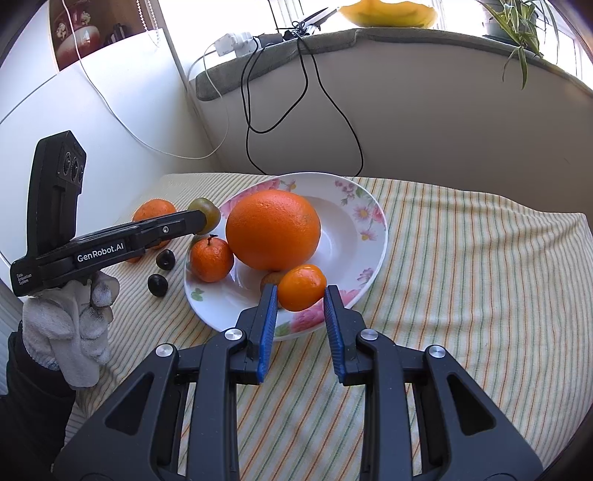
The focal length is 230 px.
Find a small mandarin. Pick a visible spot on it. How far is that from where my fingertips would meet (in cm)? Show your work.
Where the fingertips would meet: pixel (299, 297), depth: about 12.9 cm
Small mandarin: pixel (301, 286), depth: about 11.3 cm
Forward = object depth - fingertip depth = 11.3 - 12.9 = -1.6 cm
Right of the fingertips: about 0.1 cm
Down from the fingertips: about -1.0 cm
Straight-line distance = sqrt(forward^2 + right^2 + down^2) = sqrt((-1.6)^2 + 0.1^2 + (-1.0)^2) = 1.9 cm
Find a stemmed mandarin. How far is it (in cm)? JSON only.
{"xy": [211, 259], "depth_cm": 16.2}
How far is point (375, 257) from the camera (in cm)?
14.5
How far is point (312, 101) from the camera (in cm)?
38.4
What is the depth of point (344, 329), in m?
0.081
